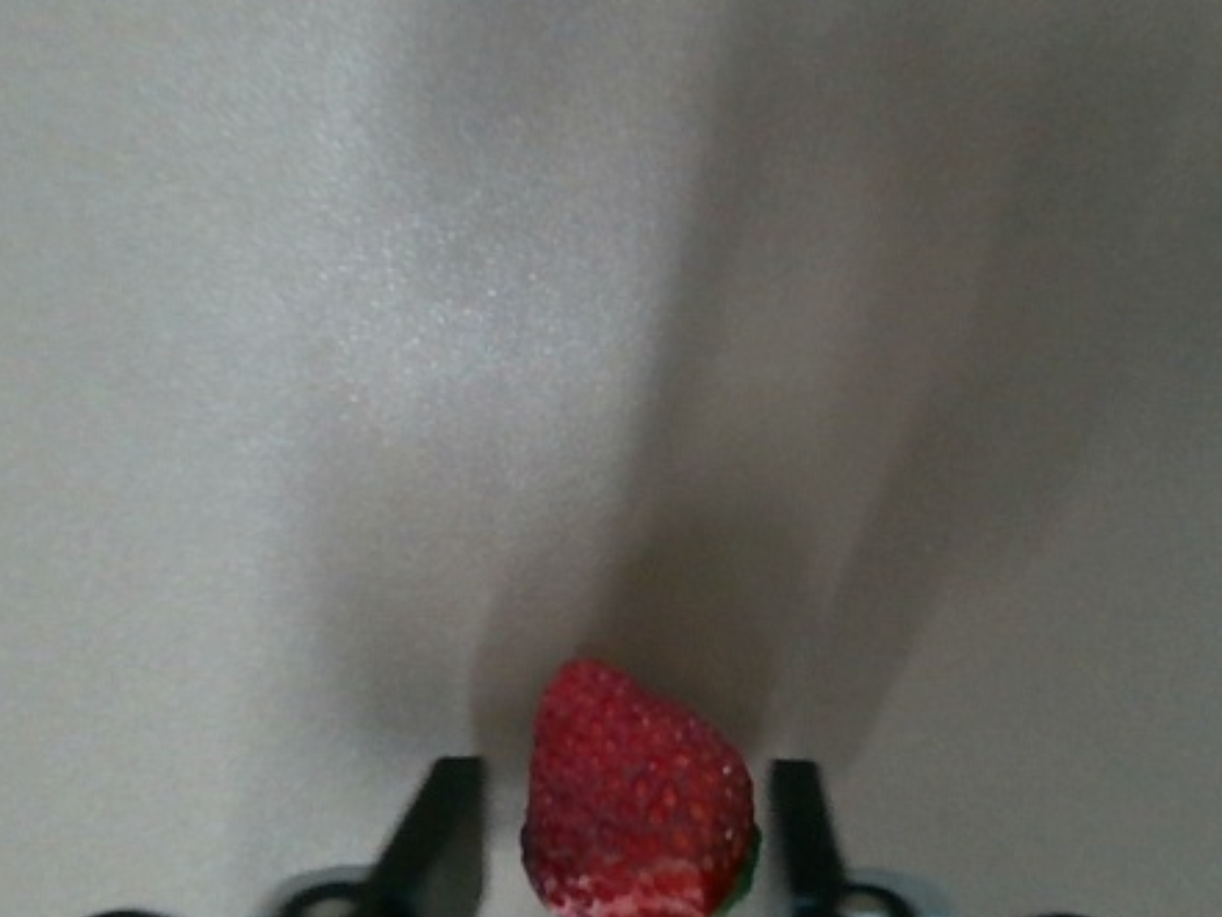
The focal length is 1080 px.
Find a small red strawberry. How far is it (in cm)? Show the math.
Pixel: (641, 838)
Edges: (532, 768), (746, 884)
Size in the image = √((746 − 532)² + (884 − 768)²) = 243 px
Physical size ≈ 3.2 cm
Distance from the camera = focal length × physical size / size in the image = 1080 × 3.2 / 243 = 14.2 cm
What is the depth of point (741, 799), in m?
0.142
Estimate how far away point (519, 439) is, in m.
0.144
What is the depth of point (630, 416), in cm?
14.3
